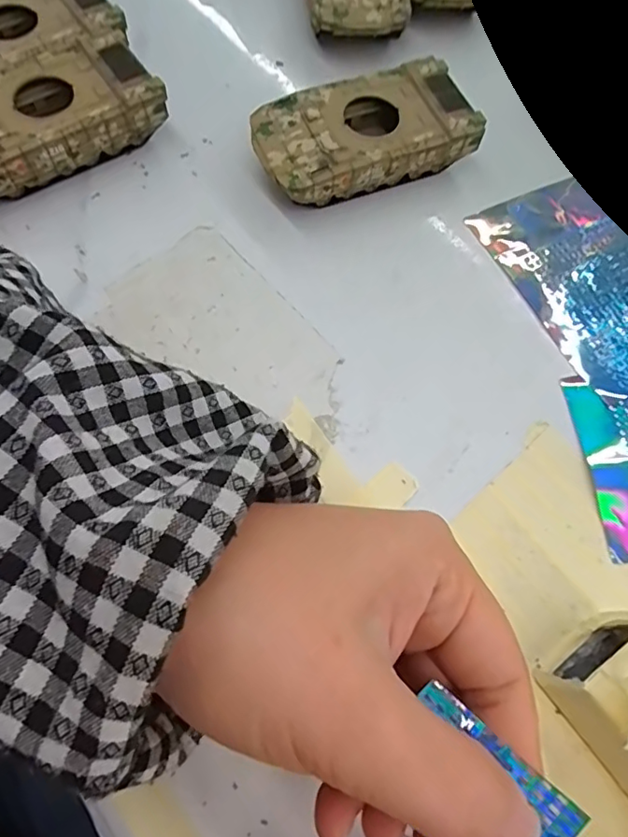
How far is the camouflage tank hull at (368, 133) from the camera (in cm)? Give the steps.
Opposite edges: (261, 163), (468, 101)
Physical size ≈ 9.8 cm
Apparent size = √((468 - 261)² + (163 - 101)²) = 216 px
Focal length ≈ 550 px
Distance from the camera = focal length × physical size / apparent size = 550 × 9.8 / 216 = 25.0 cm
